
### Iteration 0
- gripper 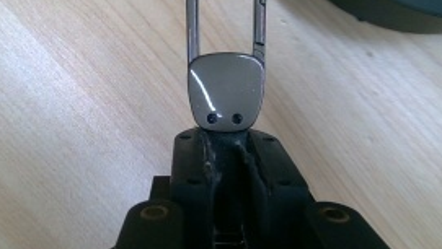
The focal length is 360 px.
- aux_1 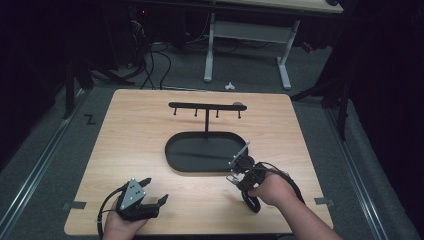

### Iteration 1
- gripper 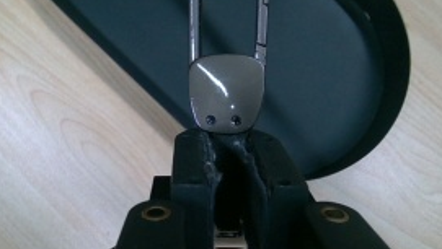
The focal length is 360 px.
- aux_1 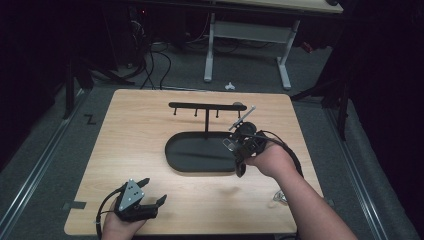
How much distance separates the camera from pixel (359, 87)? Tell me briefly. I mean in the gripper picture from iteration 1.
0.261 metres, roughly.
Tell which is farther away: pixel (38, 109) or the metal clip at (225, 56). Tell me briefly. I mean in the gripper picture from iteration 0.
I'd go with pixel (38, 109).
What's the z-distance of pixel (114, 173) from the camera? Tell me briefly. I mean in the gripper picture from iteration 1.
0.241 metres, roughly.
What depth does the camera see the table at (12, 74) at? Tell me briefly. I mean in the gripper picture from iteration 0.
I'd estimate 0.155 metres.
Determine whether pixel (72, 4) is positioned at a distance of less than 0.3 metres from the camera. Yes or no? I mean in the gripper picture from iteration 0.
Yes
